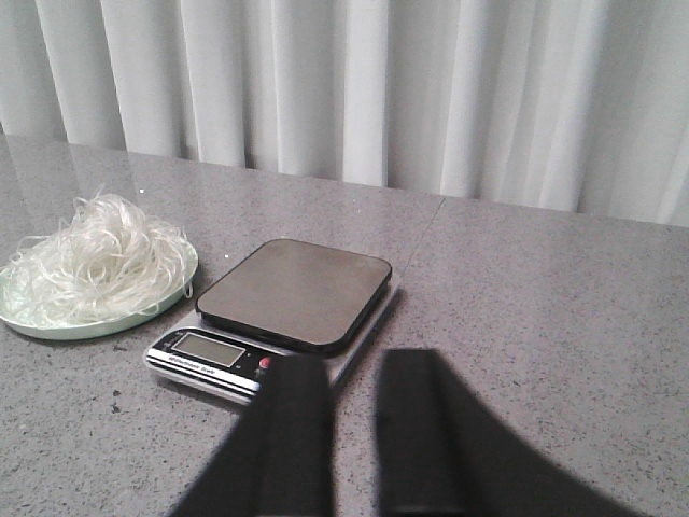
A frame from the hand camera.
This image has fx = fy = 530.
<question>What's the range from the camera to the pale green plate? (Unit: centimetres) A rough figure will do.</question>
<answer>Approximately 45 cm.</answer>
